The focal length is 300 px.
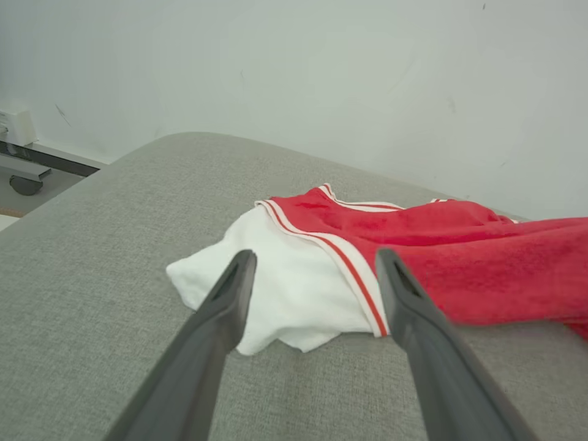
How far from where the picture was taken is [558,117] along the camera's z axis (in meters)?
0.56

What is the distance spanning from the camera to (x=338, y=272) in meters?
0.19

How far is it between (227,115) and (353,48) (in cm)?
30.5

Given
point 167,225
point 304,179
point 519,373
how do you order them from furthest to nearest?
1. point 304,179
2. point 167,225
3. point 519,373

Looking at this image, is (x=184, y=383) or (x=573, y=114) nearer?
(x=184, y=383)

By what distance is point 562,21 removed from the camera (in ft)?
1.60

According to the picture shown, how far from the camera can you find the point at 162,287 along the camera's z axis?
0.651ft

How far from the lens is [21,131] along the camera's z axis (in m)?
0.81

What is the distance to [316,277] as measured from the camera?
0.19 metres

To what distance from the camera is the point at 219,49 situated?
63.1 centimetres

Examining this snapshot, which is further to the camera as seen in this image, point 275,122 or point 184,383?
point 275,122

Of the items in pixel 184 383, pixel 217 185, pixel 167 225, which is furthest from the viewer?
pixel 217 185

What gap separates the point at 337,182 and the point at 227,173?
0.12m

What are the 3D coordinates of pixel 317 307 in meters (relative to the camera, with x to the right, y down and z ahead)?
(0.014, 0.052, 0.176)

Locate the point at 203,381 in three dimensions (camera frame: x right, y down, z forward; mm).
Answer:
(-19, 34, 63)

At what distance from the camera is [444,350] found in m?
0.06

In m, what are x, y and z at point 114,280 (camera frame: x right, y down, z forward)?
(-0.118, 0.040, 0.200)

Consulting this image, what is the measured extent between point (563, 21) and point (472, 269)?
585 millimetres

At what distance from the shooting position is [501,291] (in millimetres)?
199

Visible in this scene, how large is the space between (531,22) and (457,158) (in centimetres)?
26.2

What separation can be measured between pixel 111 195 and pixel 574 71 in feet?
2.51

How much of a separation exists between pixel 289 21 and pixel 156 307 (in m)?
0.59

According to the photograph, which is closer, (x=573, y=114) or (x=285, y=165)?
(x=285, y=165)
